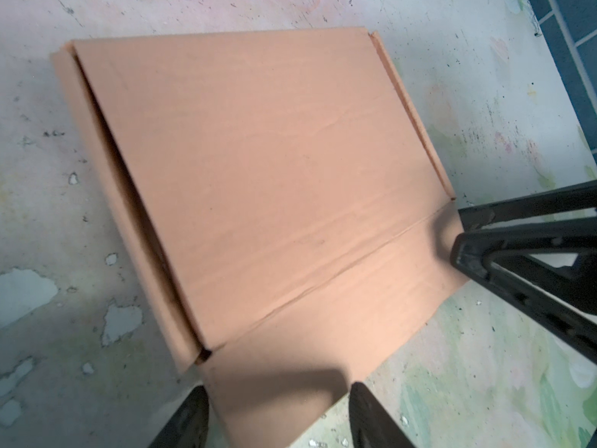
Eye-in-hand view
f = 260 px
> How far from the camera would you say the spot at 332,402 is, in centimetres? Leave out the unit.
9.1
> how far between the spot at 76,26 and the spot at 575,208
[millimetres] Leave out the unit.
254
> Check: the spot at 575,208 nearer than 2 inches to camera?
no
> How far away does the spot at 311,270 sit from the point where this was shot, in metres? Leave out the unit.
0.099
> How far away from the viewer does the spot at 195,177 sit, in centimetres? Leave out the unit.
8.8
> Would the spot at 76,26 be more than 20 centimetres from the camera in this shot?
no
